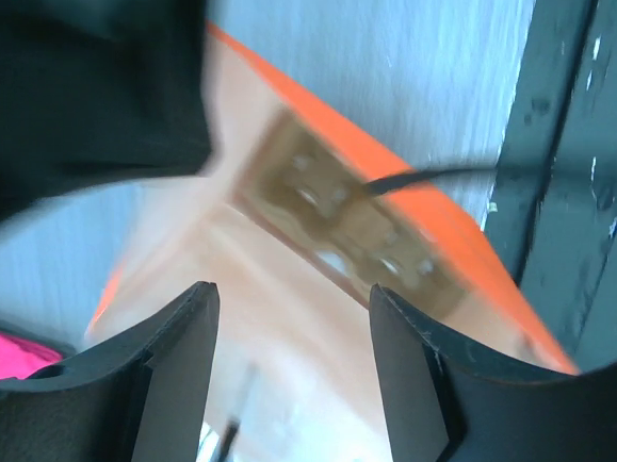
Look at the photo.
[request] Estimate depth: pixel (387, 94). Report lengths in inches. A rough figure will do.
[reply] 15
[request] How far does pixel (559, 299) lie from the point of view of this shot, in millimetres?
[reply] 378
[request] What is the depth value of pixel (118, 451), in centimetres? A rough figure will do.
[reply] 7
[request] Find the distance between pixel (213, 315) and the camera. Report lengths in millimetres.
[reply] 136
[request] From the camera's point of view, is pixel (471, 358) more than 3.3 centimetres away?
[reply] Yes.
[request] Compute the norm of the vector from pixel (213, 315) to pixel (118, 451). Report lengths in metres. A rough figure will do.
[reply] 0.07
